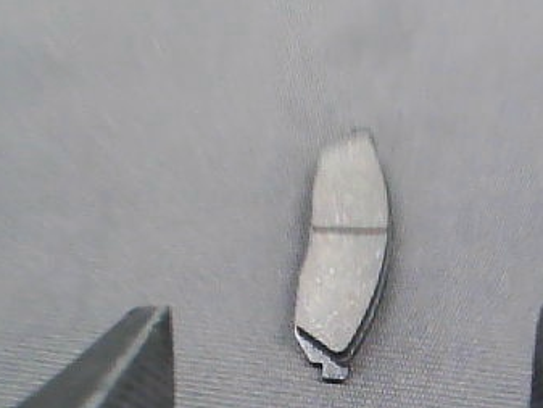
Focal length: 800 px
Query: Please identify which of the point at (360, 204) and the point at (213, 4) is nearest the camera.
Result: the point at (360, 204)
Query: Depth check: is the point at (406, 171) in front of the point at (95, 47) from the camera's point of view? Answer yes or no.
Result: yes
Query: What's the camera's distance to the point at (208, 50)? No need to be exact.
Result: about 42 cm
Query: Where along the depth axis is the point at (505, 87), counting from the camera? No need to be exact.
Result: about 38 cm
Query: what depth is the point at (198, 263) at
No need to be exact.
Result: about 36 cm
